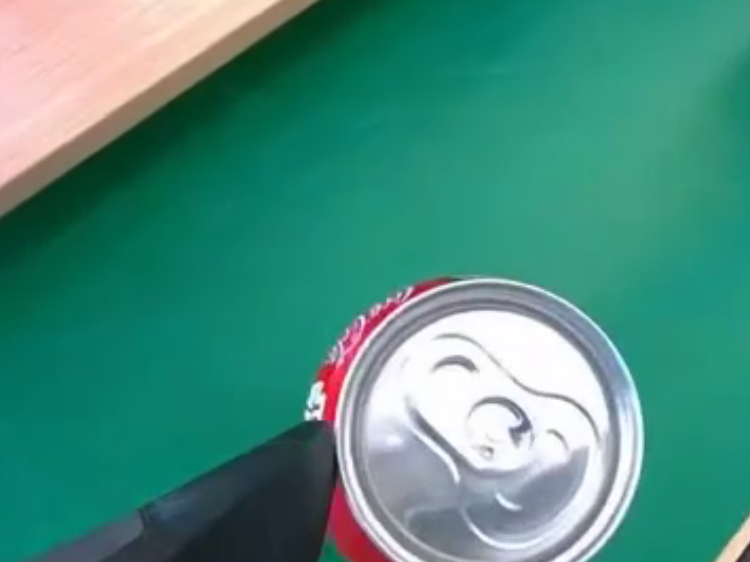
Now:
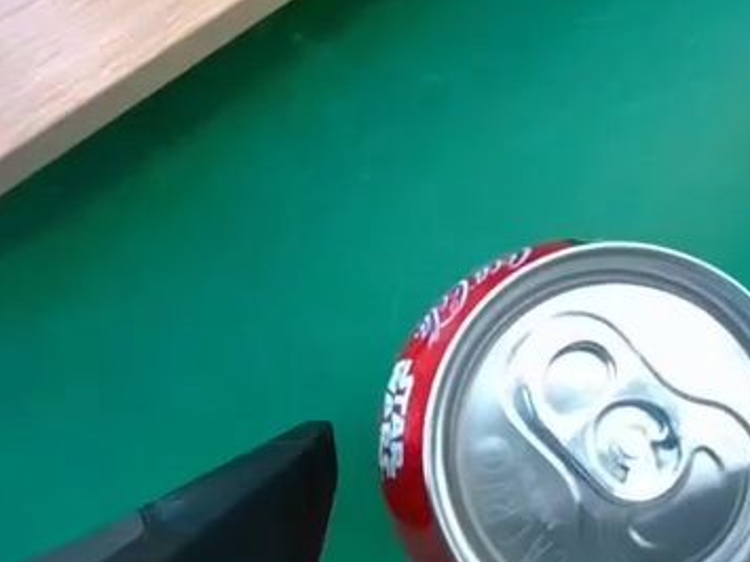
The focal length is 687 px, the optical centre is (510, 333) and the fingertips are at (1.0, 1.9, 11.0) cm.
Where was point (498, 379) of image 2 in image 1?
[391, 388]
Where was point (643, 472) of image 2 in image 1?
[504, 451]
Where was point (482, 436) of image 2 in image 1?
[380, 433]
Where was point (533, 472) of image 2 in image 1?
[419, 456]
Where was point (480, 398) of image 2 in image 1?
[377, 404]
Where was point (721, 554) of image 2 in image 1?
[569, 510]
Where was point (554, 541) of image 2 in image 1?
[439, 509]
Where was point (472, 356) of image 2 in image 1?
[370, 373]
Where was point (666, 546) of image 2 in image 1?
[526, 507]
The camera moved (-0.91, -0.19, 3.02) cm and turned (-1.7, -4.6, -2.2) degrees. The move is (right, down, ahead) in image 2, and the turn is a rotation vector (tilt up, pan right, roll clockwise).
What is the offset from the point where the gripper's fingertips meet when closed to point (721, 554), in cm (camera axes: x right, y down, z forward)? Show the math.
In image 1: (569, 510)
Lens distortion: small
Corrected for the turn = (569, 510) rotated by (1.7, 4.6, 2.2) degrees = (618, 493)
Parallax in x = 618 - 721 = -103 px
Pixels from centre = 618 - 510 = 108 px
Depth = (focal length · move right - pixels from centre · move ahead) / parallax = (687 · (-0.91) - 108 · 3.02) / (-103) = (-625.17 - 326.16) / (-103) = -951.33 / (-103) = 9.2 cm
Right of the camera = (x - centre x) · depth / focal length = (721 - 510) · 9.2 / 687 = 2.8 cm
Down from the camera = (y - centre y) · depth / focal length = (554 - 333) · 9.2 / 687 = 3.0 cm
From the fingertips = (right, down, depth) - fingertips = (2.8, 3.0, 9.2) - (1.0, 1.9, 11.0) = (1.8, 1.1, -1.8) cm
Between the fingers? yes
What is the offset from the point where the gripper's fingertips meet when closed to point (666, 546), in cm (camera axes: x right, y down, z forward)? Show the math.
In image 1: (526, 507)
Lens distortion: small
Corrected for the turn = (526, 507) rotated by (1.7, 4.6, 2.2) degrees = (575, 488)
Parallax in x = 575 - 666 = -91 px
Pixels from centre = 575 - 510 = 65 px
Depth = (focal length · move right - pixels from centre · move ahead) / parallax = (687 · (-0.91) - 65 · 3.02) / (-91) = (-625.17 - 196.3) / (-91) = -821.47 / (-91) = 9.0 cm
Right of the camera = (x - centre x) · depth / focal length = (666 - 510) · 9.0 / 687 = 2.0 cm
Down from the camera = (y - centre y) · depth / focal length = (546 - 333) · 9.0 / 687 = 2.8 cm
From the fingertips = (right, down, depth) - fingertips = (2.0, 2.8, 9.0) - (1.0, 1.9, 11.0) = (1.0, 0.9, -2.0) cm
Between the fingers? yes
